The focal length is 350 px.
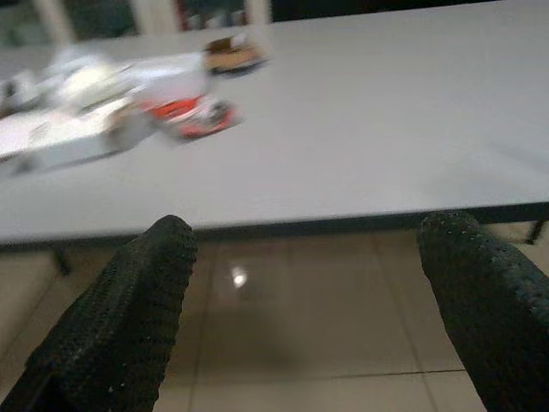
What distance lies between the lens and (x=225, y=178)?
0.909ft

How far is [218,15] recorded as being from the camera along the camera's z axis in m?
1.167

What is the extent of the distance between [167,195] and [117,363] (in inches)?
8.51

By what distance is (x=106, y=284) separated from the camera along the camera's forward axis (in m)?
0.066

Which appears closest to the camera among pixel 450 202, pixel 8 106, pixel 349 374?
pixel 450 202

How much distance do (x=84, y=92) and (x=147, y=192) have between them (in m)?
0.134

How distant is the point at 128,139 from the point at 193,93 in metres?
0.109

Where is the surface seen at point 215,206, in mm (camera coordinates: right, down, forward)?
(-43, 0, 249)

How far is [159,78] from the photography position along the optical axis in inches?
15.79

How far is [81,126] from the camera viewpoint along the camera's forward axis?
1.030ft

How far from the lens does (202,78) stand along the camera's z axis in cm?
44.4

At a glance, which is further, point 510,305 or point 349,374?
point 349,374

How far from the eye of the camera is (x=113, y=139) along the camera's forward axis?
12.70 inches

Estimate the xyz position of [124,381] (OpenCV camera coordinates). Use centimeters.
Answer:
(-2.7, 3.1, 6.2)

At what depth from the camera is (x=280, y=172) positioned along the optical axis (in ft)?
0.904

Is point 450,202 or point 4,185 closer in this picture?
point 450,202

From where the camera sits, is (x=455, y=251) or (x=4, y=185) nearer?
(x=455, y=251)

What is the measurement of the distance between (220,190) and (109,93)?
0.552 feet

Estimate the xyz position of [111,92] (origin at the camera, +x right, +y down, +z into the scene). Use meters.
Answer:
(-0.160, -0.111, 0.333)

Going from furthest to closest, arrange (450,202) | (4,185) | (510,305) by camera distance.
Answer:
(4,185), (450,202), (510,305)

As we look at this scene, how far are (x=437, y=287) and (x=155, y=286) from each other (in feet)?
0.230

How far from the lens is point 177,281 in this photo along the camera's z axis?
8.7 centimetres

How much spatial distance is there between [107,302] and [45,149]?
11.97 inches
